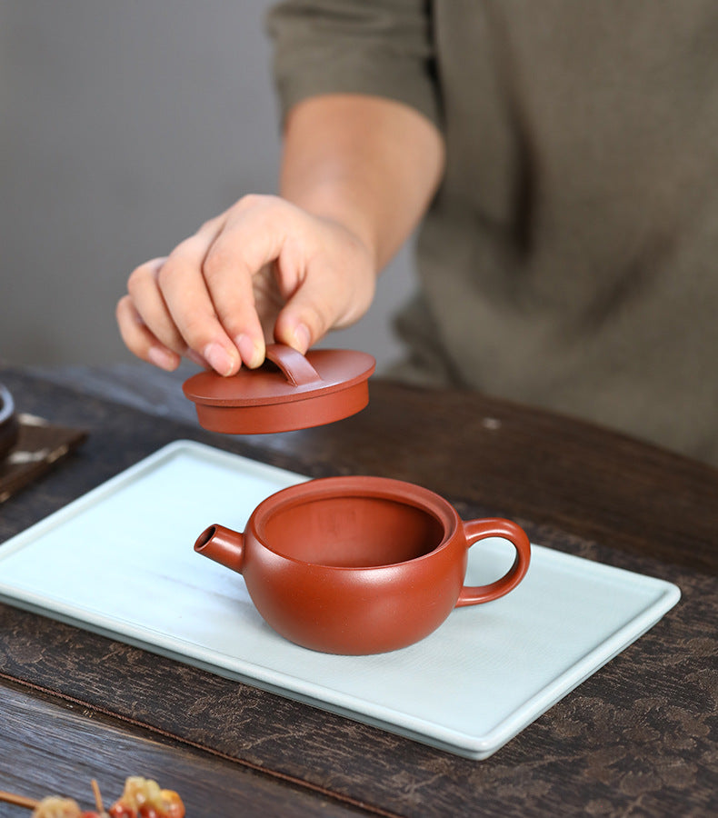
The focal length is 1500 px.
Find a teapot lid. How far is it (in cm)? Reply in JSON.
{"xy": [284, 391], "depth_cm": 60.2}
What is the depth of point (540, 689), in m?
0.573
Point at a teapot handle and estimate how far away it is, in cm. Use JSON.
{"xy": [513, 572], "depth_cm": 61.6}
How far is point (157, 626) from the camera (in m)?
0.610
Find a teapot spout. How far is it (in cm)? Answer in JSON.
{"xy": [222, 546], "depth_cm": 60.4}
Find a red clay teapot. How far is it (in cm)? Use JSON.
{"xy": [358, 561], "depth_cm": 64.5}
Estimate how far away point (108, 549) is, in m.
0.676
